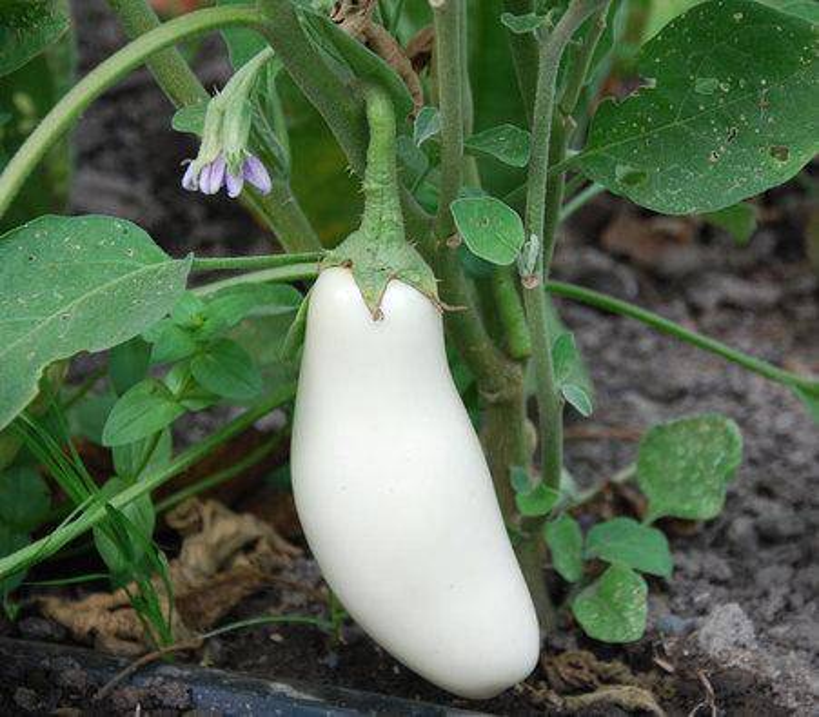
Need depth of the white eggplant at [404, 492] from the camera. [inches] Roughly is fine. Around 30in.
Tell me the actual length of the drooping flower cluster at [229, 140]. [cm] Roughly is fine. Around 5cm.
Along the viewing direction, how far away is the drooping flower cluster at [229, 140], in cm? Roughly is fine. Around 71cm.
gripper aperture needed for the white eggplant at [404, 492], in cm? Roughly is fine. Around 6cm.
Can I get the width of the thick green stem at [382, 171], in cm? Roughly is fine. Around 1cm.
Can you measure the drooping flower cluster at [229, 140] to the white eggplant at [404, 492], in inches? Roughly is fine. Around 5in.
